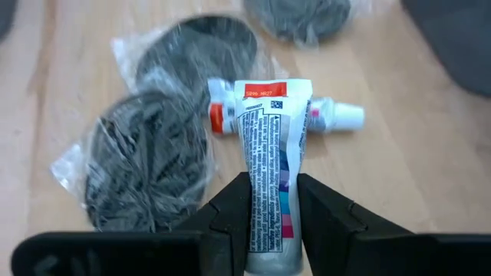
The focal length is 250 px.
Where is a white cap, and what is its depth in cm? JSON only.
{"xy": [348, 121], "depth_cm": 15.1}
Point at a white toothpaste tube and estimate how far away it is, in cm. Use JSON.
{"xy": [271, 100], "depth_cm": 10.0}
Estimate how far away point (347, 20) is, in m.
0.197
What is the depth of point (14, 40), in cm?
19.7
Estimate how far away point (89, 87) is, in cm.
17.9
